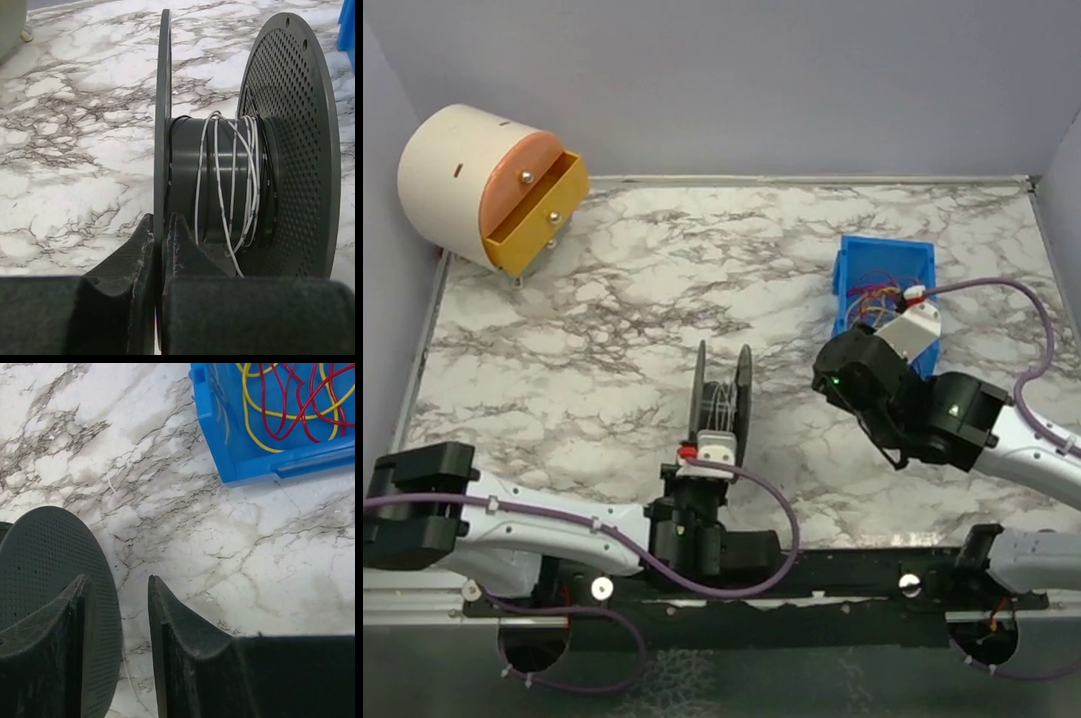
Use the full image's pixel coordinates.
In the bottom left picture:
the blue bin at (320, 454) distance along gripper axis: 12.3 cm
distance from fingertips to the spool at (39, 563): 12.0 cm
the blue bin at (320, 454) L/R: right
